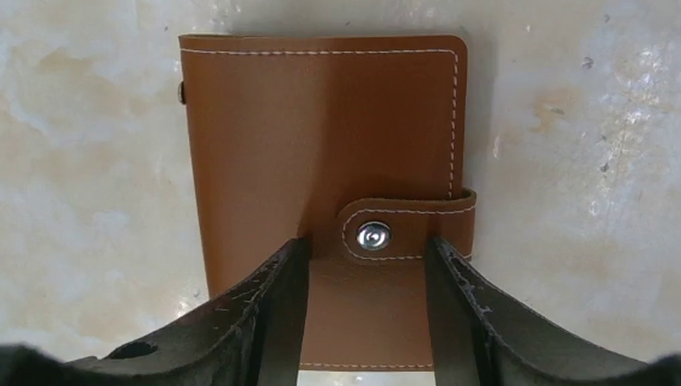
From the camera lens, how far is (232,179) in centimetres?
15.1

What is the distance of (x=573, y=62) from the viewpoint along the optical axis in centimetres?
13.5

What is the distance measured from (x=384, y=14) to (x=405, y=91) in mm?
26

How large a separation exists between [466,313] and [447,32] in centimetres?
8.3

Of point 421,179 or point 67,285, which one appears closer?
point 421,179

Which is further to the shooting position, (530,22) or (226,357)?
(530,22)

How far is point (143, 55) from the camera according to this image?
16.6 cm

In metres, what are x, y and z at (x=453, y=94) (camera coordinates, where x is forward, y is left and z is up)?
(0.132, -0.029, 0.026)

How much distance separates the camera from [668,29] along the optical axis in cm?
12.6

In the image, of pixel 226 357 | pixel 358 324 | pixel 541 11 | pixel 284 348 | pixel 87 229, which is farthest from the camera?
pixel 87 229

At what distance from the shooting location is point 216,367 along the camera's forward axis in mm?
66

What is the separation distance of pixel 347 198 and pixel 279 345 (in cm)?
5.5

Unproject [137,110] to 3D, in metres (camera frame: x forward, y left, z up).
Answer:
(0.174, 0.066, 0.027)

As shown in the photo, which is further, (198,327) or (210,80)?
(210,80)

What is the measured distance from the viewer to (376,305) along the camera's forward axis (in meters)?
0.157

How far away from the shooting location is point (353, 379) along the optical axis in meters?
0.190

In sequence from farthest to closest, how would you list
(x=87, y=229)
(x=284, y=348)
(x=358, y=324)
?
(x=87, y=229)
(x=358, y=324)
(x=284, y=348)

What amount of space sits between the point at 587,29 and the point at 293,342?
10.9 centimetres

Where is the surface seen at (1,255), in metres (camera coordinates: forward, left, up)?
(0.211, 0.131, -0.024)

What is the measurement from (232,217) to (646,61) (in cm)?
12.3

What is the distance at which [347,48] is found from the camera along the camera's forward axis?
0.431 ft

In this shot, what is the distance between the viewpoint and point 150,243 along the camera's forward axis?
0.629 ft

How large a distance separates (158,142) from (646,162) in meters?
0.151
